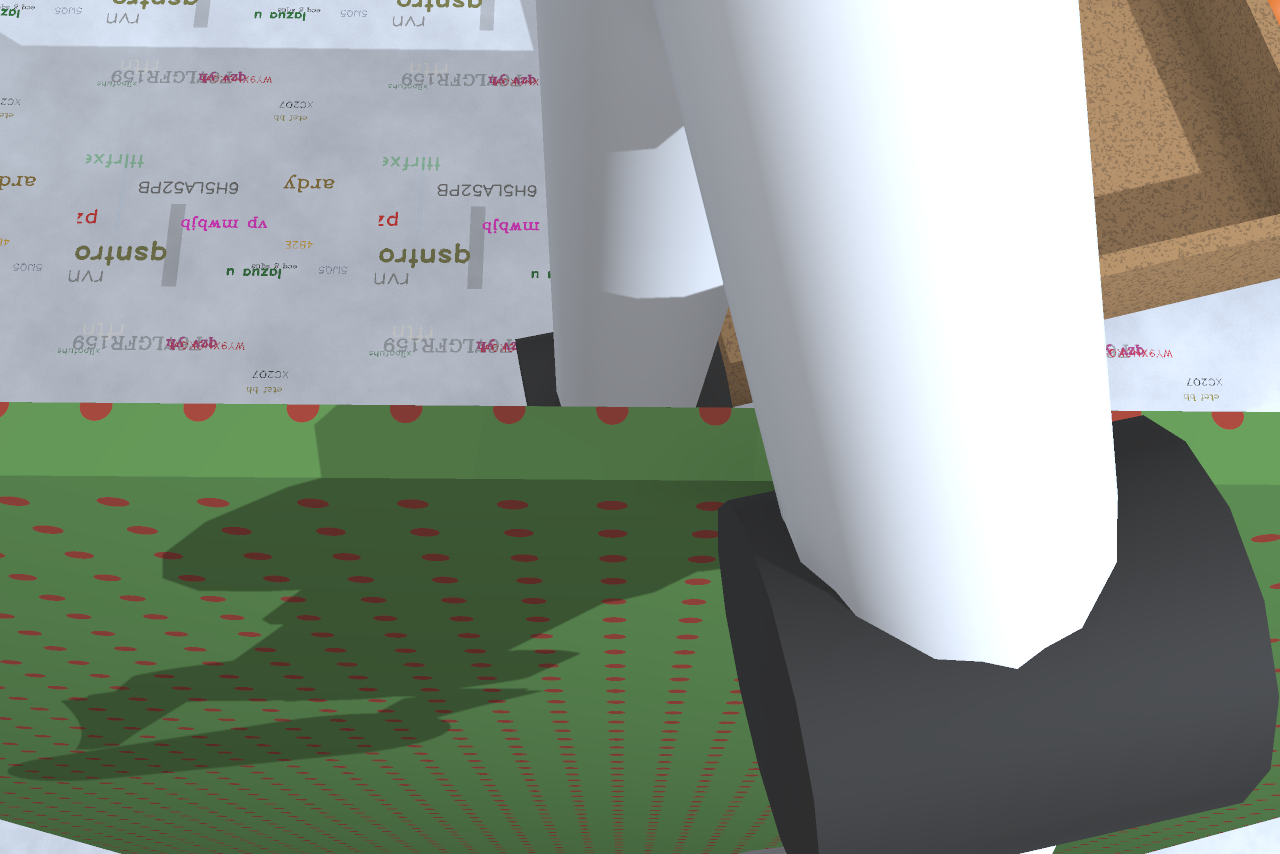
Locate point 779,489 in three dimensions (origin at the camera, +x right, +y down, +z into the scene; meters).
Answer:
(0.028, 0.013, 0.309)

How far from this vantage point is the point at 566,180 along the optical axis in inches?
16.94

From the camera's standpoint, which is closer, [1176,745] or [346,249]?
[1176,745]

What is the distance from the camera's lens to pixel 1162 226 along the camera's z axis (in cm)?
100.0

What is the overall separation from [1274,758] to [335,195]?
2.174ft

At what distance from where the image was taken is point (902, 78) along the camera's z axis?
0.749 ft

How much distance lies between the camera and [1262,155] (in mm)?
1000

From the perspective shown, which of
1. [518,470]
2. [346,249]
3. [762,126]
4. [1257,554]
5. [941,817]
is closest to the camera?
[762,126]

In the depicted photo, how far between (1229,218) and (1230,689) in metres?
0.769

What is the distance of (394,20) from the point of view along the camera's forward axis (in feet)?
3.454

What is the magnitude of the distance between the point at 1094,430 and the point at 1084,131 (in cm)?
5.8

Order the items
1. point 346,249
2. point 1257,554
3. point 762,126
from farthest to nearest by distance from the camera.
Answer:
point 346,249 > point 1257,554 > point 762,126

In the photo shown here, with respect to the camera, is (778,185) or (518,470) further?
(518,470)

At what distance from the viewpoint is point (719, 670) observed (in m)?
0.619

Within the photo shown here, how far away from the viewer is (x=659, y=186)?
397 mm

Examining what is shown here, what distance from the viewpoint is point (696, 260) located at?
0.460m

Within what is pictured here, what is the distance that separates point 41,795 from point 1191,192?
86.1 centimetres

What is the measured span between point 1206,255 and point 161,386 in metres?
0.645

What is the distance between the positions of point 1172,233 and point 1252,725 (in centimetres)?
74.7

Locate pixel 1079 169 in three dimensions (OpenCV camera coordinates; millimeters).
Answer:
(73, -43, 255)

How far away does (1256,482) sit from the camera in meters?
0.392

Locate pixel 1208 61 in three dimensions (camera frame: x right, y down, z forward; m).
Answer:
(0.386, -0.248, 1.039)
